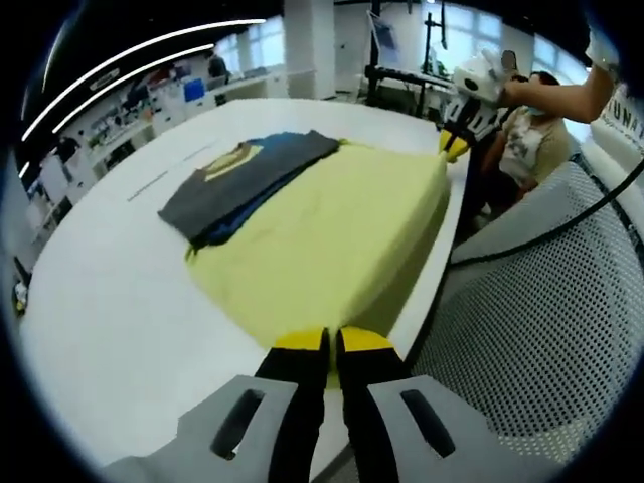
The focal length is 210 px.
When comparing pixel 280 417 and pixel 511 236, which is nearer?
pixel 280 417

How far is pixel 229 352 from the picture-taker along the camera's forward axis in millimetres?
154

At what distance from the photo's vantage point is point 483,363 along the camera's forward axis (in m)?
0.099

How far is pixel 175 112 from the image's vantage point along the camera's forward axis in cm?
149.0

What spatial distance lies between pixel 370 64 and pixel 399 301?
903mm

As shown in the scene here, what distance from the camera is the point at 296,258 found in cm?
20.7

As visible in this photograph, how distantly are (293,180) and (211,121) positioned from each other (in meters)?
0.634

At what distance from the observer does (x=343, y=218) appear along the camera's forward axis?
0.237 m

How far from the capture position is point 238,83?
6.844 ft

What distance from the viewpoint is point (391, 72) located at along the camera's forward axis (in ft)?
1.827

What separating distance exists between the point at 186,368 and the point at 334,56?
15.758ft

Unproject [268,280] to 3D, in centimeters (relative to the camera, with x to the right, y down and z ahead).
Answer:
(-5.9, 4.0, 19.1)

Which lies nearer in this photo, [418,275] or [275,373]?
[275,373]

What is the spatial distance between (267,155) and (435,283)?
1.102 ft

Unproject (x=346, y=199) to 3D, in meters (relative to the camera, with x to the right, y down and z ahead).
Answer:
(0.019, -0.047, 0.263)

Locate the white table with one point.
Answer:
[111, 302]

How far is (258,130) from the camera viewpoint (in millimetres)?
487

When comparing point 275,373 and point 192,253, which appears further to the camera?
point 192,253
